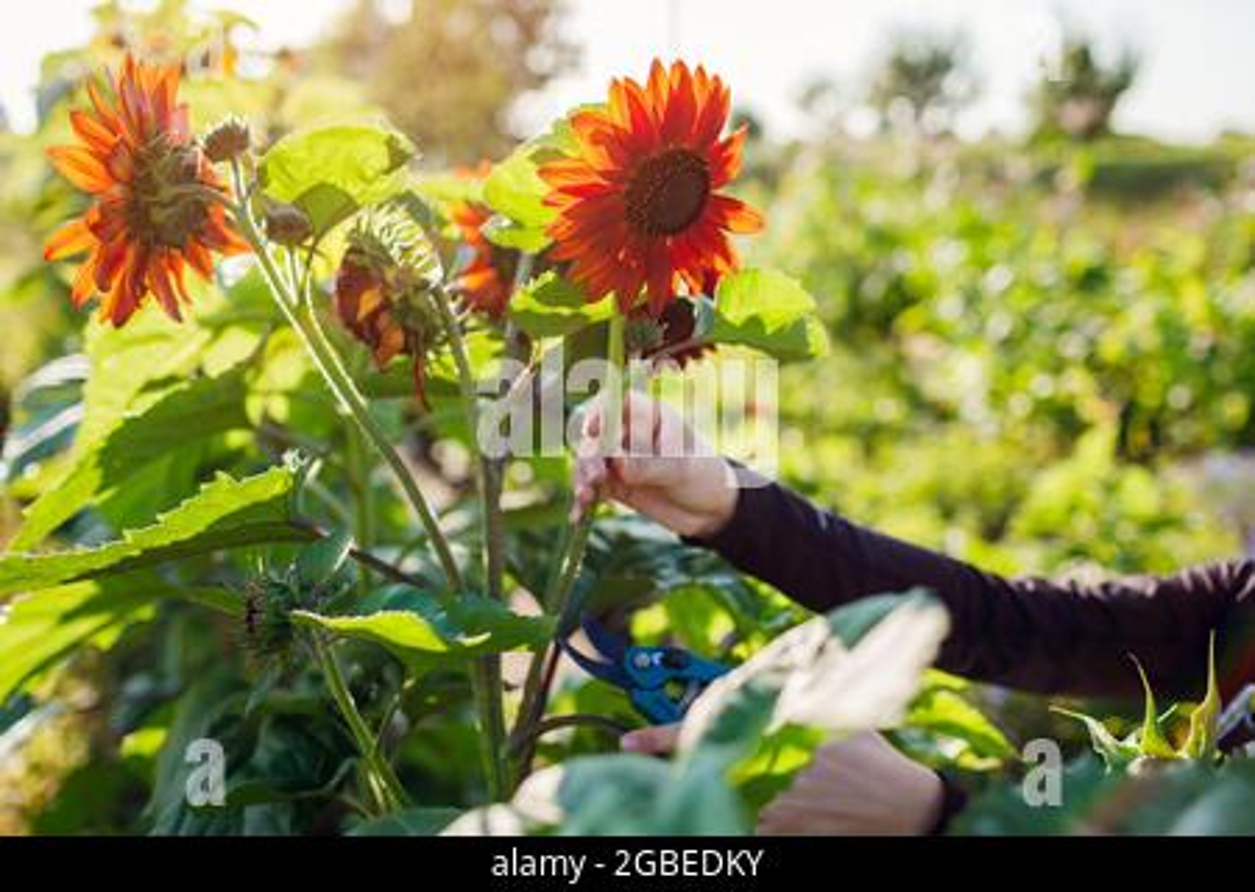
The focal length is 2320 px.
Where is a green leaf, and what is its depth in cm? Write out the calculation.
Position in the image: (439, 628)
Opposite edges: (294, 620), (553, 631)
Size in pixels = √((553 − 294)² + (631 − 620)²) = 259 px
True size ≈ 14.1 cm
Depth = focal length × true size ÷ size in pixels = 2320 × 14.1 ÷ 259 = 126.3 cm
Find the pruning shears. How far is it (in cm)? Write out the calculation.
Position in the image: (645, 673)
Opposite edges: (564, 639), (701, 692)
Size in pixels = √((701 − 564)² + (692 − 639)²) = 147 px
True size ≈ 9.2 cm
Depth = focal length × true size ÷ size in pixels = 2320 × 9.2 ÷ 147 = 145.2 cm
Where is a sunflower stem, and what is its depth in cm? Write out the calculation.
Position in the image: (489, 547)
Opposite edges: (444, 291), (500, 798)
Size in pixels = √((500 − 444)² + (798 − 291)²) = 510 px
True size ≈ 31.1 cm
Depth = focal length × true size ÷ size in pixels = 2320 × 31.1 ÷ 510 = 141.5 cm
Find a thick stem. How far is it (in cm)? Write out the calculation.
Position in the image: (570, 567)
Opposite edges: (514, 784), (626, 321)
Size in pixels = √((626 − 514)² + (784 − 321)²) = 476 px
True size ≈ 29.5 cm
Depth = focal length × true size ÷ size in pixels = 2320 × 29.5 ÷ 476 = 143.8 cm
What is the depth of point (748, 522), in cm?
159.0
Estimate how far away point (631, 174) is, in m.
1.292
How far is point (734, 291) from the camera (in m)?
1.413
